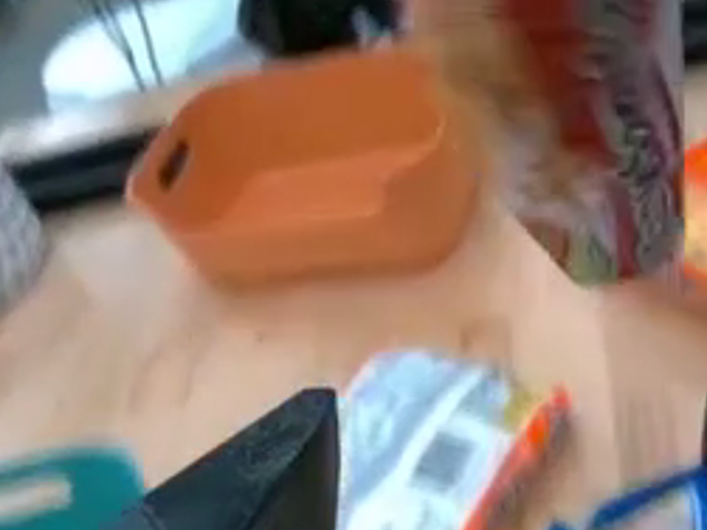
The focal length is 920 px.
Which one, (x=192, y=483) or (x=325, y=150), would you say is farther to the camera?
(x=325, y=150)

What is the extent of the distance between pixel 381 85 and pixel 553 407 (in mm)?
290

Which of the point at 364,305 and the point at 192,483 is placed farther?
the point at 364,305

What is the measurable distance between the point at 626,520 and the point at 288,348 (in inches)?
9.47

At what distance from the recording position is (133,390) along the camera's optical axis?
55.7 cm

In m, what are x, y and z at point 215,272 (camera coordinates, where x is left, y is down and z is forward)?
(0.085, 0.005, 0.588)

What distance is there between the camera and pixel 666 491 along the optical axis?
35.9 cm

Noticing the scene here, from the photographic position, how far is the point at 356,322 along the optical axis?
53.0 centimetres

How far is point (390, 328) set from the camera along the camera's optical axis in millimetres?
518

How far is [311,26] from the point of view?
2.111ft

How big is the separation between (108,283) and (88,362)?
0.265 ft

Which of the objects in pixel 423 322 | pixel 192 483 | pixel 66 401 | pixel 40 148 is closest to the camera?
pixel 192 483

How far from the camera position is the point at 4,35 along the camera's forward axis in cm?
417.7

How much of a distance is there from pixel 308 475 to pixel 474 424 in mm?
321

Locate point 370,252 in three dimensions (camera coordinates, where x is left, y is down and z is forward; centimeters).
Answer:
(-1.1, -0.7, 54.4)

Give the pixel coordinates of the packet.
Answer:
[564,23]

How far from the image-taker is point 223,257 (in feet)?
1.891

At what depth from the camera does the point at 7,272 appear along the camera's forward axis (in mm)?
679
